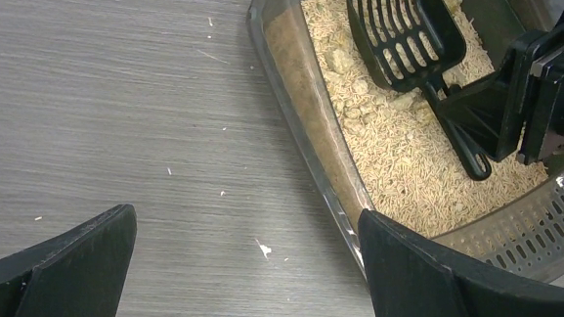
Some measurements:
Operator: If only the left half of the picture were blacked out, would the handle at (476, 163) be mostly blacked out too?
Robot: no
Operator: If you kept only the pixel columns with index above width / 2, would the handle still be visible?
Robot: yes
